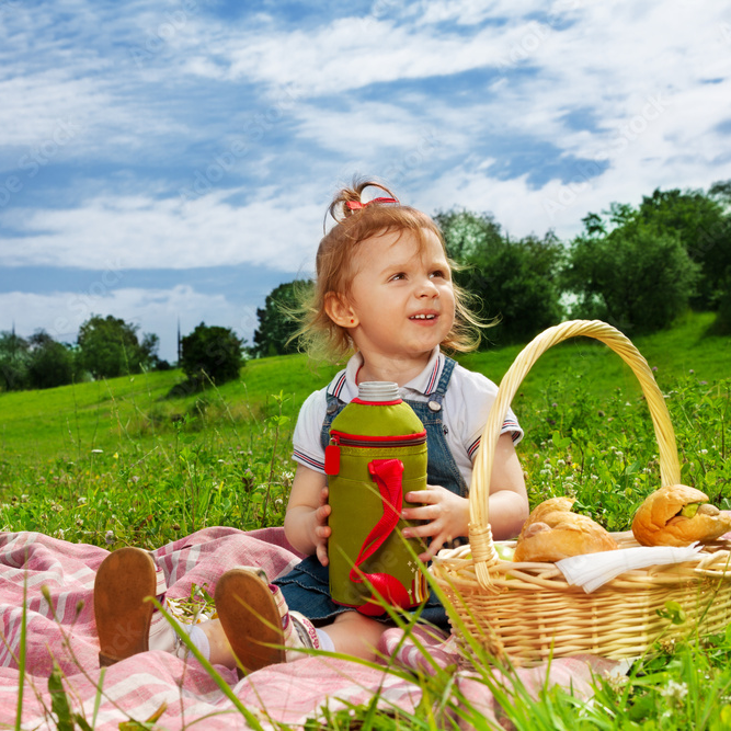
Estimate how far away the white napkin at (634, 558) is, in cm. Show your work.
Edges: (566, 581), (700, 548)
True size: about 33.7 cm
Apparent size = sqrt((700 - 566)^2 + (581 - 548)^2) = 138 px
Focal length: about 750 px
Distance from the camera = focal length * true size / apparent size = 750 * 33.7 / 138 = 183.2 cm
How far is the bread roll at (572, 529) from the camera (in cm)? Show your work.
Edges: (513, 560), (614, 539)
True size: about 28.1 cm
Apparent size = sqrt((614 - 513)^2 + (560 - 539)^2) = 103 px
Distance from the camera = focal length * true size / apparent size = 750 * 28.1 / 103 = 204.6 cm
